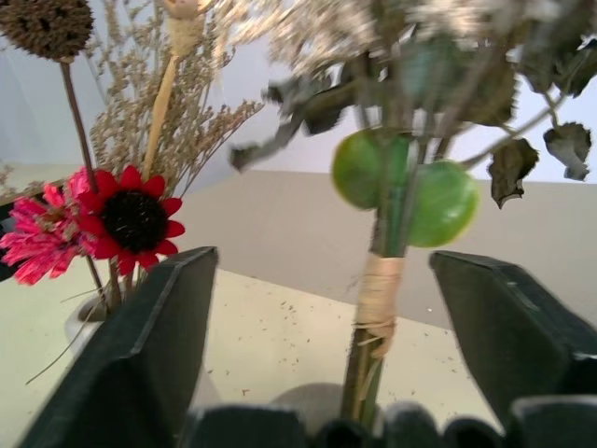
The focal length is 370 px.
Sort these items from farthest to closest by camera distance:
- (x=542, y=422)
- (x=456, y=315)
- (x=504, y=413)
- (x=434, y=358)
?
1. (x=434, y=358)
2. (x=456, y=315)
3. (x=504, y=413)
4. (x=542, y=422)

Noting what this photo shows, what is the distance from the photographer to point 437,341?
0.318 meters

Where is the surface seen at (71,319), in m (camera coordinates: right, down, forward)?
(-0.112, 0.048, 0.181)

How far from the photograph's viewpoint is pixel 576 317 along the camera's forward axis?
6.4 cm

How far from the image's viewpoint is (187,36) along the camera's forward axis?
148 millimetres

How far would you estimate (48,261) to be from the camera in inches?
6.04

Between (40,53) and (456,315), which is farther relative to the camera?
(40,53)

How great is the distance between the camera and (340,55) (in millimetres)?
97

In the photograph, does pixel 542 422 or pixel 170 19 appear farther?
pixel 170 19

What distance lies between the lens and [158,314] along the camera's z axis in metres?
0.065

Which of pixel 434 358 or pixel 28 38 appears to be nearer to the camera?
pixel 28 38

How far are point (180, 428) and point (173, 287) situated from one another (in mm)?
27

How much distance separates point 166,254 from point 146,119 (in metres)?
0.060

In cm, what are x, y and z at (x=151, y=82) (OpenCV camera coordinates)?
(-6.4, -6.2, 16.0)

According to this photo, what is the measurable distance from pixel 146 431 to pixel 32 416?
34.0cm

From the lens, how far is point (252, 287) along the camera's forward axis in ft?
1.450

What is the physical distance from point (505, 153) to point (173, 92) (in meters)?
0.146

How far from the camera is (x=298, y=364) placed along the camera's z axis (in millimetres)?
318

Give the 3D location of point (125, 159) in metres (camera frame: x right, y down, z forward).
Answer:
(-0.077, -0.029, 0.164)

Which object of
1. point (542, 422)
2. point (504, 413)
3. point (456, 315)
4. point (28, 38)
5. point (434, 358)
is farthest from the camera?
point (434, 358)

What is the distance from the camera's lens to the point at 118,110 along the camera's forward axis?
16.3 centimetres

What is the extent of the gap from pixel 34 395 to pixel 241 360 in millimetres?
191
